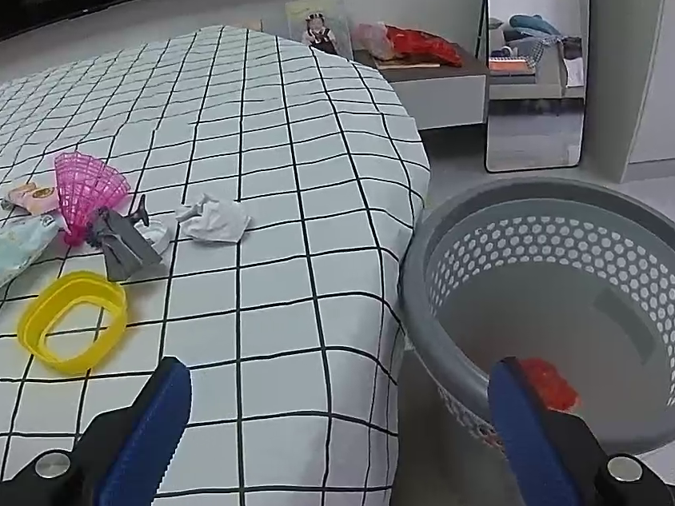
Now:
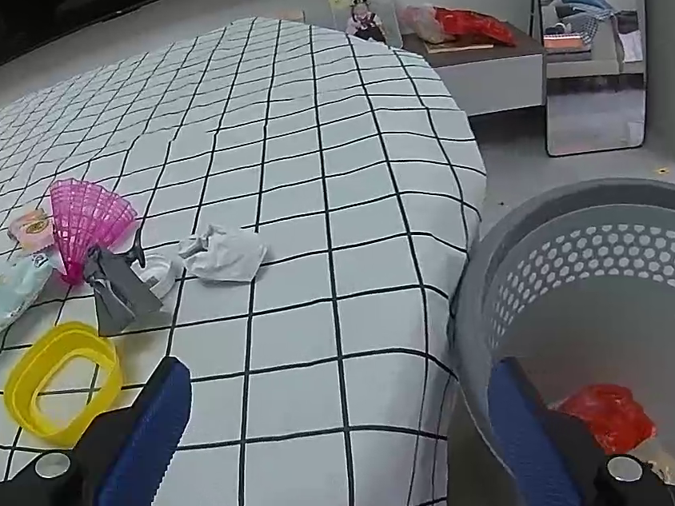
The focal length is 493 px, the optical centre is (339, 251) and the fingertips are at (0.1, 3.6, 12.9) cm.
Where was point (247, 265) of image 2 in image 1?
[234, 229]
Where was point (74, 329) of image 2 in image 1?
[81, 278]
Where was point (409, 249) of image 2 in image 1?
[367, 221]
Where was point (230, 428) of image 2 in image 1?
[227, 351]
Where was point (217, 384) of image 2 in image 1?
[213, 319]
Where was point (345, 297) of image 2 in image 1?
[316, 254]
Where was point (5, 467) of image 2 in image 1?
[16, 397]
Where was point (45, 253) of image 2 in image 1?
[51, 215]
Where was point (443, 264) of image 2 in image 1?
[394, 235]
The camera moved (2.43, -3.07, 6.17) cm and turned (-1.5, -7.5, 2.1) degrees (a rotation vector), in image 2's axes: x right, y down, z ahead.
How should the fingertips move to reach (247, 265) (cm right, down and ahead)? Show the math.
Same point in image 1: (234, 229)
Lens distortion: small
Corrected for the turn = (234, 229) rotated by (1.5, 7.5, -2.1) degrees = (299, 219)
Disparity in x = 299 - 247 = 52 px
Pixels from centre = 299 - 339 = -40 px
Depth = (focal length * move right - pixels from centre * move ahead) / disparity = (493 * 2.43 - (-40) * 6.17) / 52 = (1197.99 - (-246.8)) / 52 = 1444.79 / 52 = 27.8 cm
Right of the camera = (x - centre x) * depth / focal length = (247 - 339) * 27.8 / 493 = -5.2 cm
Down from the camera = (y - centre y) * depth / focal length = (265 - 251) * 27.8 / 493 = 0.8 cm
From the fingertips = (right, down, depth) - fingertips = (-5.2, 0.8, 27.8) - (0.1, 3.6, 12.9) = (-5.3, -2.8, 14.9) cm
Between the fingers? no
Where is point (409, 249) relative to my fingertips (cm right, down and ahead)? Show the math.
Same point in image 1: (367, 221)
Lens distortion: small
Corrected for the turn = (367, 221) rotated by (1.5, 7.5, -2.1) degrees = (431, 205)
Disparity in y = 205 - 249 = -44 px
Pixels from centre = 205 - 251 = -46 px
Depth = (focal length * move down - pixels from centre * move ahead) / disparity = (493 * (-3.07) - (-46) * 6.17) / (-44) = (-1513.51 - (-283.82)) / (-44) = -1229.69 / (-44) = 27.9 cm
Right of the camera = (x - centre x) * depth / focal length = (409 - 339) * 27.9 / 493 = 4.0 cm
Down from the camera = (y - centre y) * depth / focal length = (249 - 251) * 27.9 / 493 = -0.1 cm
From the fingertips = (right, down, depth) - fingertips = (4.0, -0.1, 27.9) - (0.1, 3.6, 12.9) = (3.9, -3.7, 15.0) cm
Between the fingers? no
